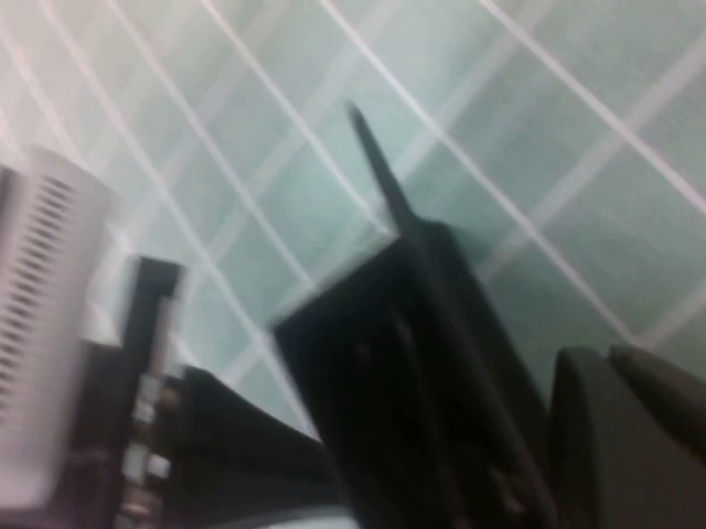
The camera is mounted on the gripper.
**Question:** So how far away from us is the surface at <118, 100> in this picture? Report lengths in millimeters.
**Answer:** 413 millimeters

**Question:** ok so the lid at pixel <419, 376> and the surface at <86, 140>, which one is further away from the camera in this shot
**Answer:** the surface at <86, 140>

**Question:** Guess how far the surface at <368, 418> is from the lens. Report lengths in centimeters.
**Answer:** 22.1 centimeters

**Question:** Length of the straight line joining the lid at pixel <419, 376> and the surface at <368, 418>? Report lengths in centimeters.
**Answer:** 2.2 centimeters

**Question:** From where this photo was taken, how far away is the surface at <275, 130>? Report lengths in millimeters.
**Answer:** 330 millimeters

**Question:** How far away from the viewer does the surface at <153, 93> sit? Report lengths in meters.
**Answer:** 0.392 meters

